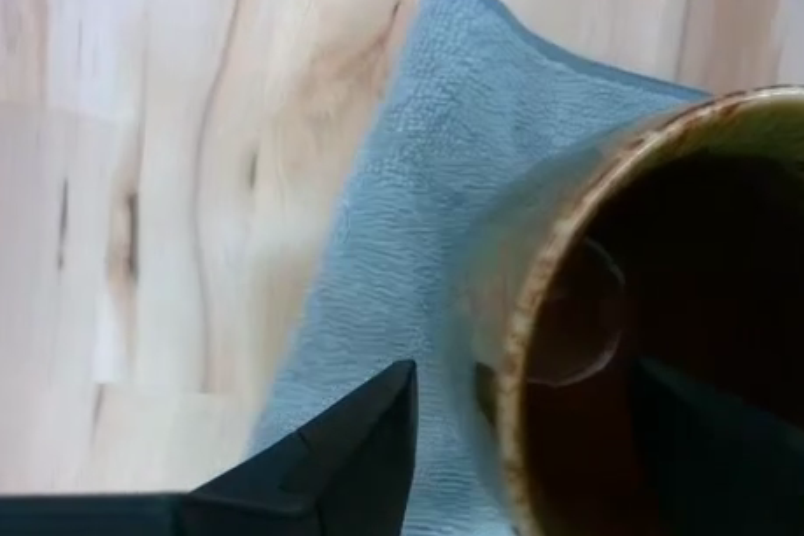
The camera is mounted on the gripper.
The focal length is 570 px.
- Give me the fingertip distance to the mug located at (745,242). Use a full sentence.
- The straight-line distance between the gripper tips and the mug located at (745,242) is 7.9 cm.
